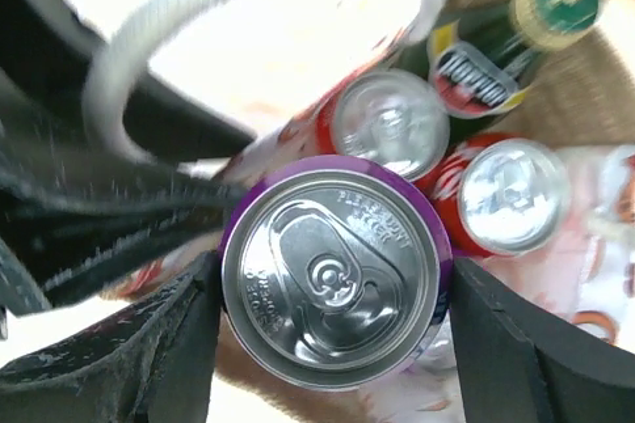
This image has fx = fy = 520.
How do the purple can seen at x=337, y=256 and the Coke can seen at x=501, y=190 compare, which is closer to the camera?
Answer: the purple can
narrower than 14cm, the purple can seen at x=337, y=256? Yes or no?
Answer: yes
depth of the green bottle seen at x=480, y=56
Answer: around 22.6cm
